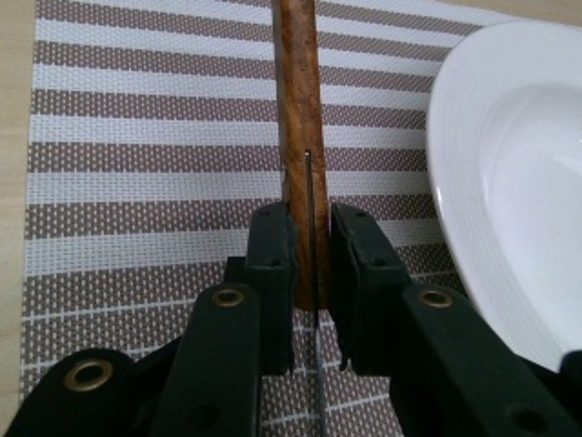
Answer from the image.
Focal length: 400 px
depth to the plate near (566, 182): 0.191 m
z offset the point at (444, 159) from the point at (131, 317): 0.020 m
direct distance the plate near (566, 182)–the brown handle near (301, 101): 0.160 m
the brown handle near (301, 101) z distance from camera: 0.095 m
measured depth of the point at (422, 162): 0.178 m
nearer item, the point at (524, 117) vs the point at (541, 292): The point at (541, 292)
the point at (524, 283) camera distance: 0.157 m
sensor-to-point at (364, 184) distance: 0.162 m
